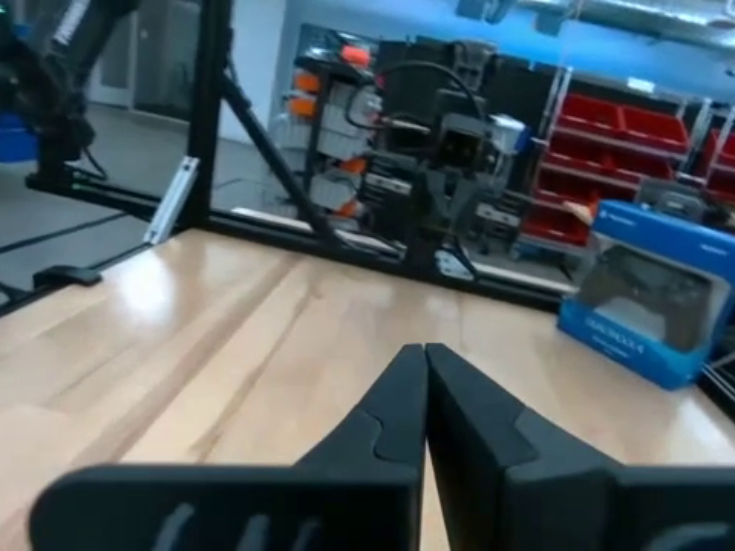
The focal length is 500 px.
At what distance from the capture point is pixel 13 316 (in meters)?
0.431

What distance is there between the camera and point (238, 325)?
0.497m

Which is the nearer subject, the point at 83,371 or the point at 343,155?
the point at 83,371

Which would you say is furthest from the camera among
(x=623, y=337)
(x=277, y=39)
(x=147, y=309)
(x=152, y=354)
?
(x=277, y=39)

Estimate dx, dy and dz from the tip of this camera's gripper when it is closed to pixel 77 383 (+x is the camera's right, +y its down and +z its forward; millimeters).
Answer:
(-225, 61, 256)

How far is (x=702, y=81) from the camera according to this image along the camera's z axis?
4.130m

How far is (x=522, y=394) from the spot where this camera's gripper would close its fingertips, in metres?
0.409

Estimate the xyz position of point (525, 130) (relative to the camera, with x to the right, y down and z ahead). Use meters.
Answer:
(1.092, -0.996, 3.406)

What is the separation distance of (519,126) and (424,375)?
10.576 feet

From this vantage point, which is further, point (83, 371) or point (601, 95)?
point (601, 95)

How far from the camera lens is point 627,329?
0.586m

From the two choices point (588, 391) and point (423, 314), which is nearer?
point (588, 391)

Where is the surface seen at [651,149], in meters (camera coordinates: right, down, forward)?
(1.935, -0.860, 3.341)

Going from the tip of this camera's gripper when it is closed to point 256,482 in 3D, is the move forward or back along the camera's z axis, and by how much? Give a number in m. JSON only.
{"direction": "back", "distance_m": 0.074}

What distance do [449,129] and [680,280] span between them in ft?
1.003

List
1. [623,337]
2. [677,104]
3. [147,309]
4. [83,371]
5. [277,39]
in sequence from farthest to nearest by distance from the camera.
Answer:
1. [277,39]
2. [677,104]
3. [623,337]
4. [147,309]
5. [83,371]

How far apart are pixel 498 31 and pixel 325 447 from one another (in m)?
4.798

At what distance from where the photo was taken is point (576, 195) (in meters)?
3.453

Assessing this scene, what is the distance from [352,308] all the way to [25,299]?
329 millimetres

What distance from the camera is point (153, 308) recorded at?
0.493 meters

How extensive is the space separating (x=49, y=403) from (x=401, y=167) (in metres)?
0.380

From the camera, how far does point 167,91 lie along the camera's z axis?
4767 millimetres

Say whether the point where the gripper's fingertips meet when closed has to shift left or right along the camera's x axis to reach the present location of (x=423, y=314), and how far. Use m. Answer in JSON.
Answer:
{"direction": "right", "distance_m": 0.058}

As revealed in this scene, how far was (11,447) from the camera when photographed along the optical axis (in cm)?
29.7

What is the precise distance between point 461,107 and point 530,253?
3086 millimetres

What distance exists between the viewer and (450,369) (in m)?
0.090

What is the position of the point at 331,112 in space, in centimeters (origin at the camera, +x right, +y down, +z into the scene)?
(-17.4, -79.2, 241.9)
